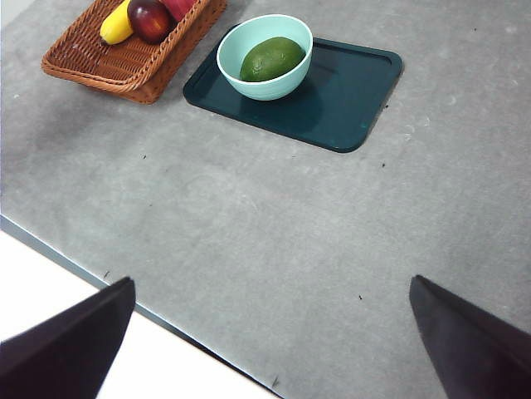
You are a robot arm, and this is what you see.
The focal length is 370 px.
Q1. Which border of the image, left or right, is farther from the dark tray at column 348, row 92?
(A) right (B) left
A1. (B) left

Q2. Were the dark tray at column 348, row 92 exchanged with an item placed at the very middle of the picture, in which direction, right or left, would the item be carried?
(A) left (B) right
A2. (B) right

